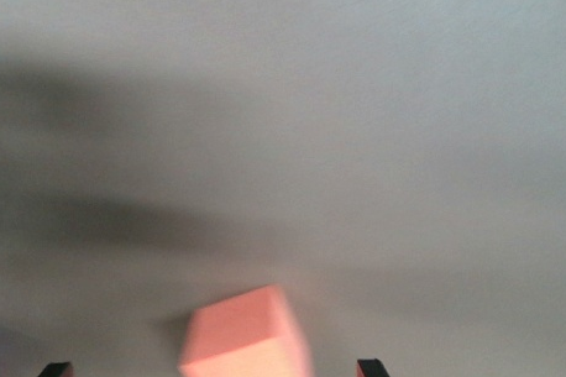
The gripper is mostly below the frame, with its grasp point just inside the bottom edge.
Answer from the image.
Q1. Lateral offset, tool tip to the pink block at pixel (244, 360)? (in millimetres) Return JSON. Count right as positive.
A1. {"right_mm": 9}

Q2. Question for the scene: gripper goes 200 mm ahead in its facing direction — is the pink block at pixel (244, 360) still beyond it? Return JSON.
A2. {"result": false}

